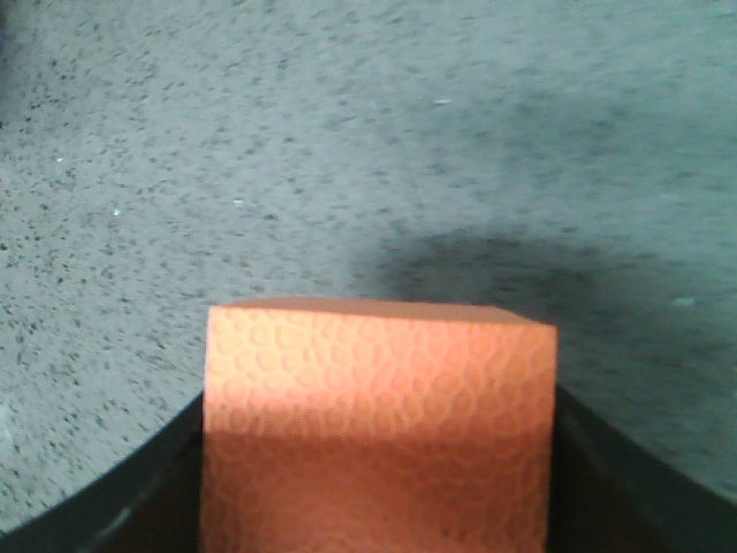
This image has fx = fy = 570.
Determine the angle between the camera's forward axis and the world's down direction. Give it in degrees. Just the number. 11
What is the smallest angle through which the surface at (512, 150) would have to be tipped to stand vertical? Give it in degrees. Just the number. 90
